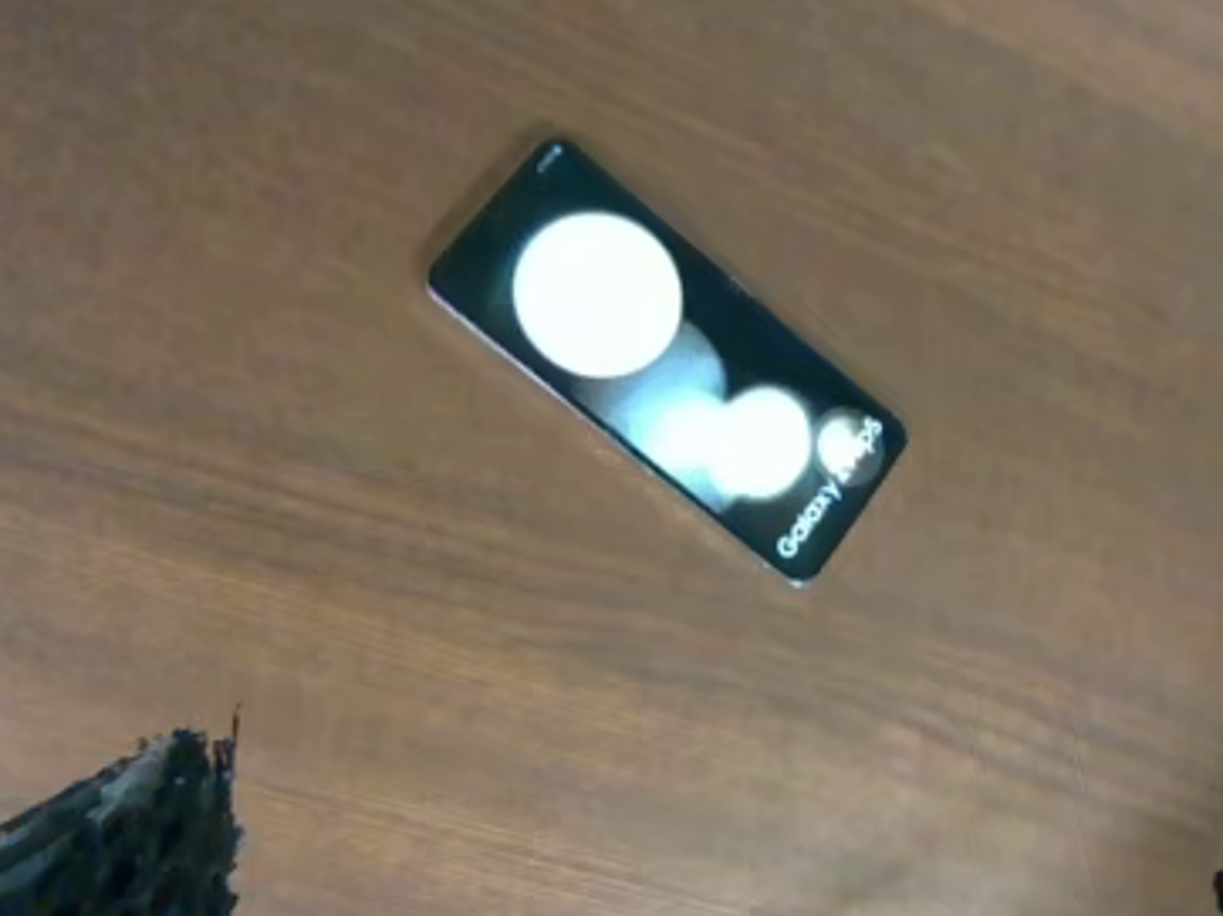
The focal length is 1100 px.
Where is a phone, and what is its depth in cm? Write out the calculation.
Location: (572, 278)
Edges: (487, 207), (859, 510)
Apparent size = sqrt((859 - 487)^2 + (510 - 207)^2) = 480 px
Real size: about 16.3 cm
Depth = focal length * real size / apparent size = 1100 * 16.3 / 480 = 37.4 cm
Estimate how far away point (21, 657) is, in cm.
31.3
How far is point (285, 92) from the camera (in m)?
0.356
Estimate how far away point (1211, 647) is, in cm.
43.0
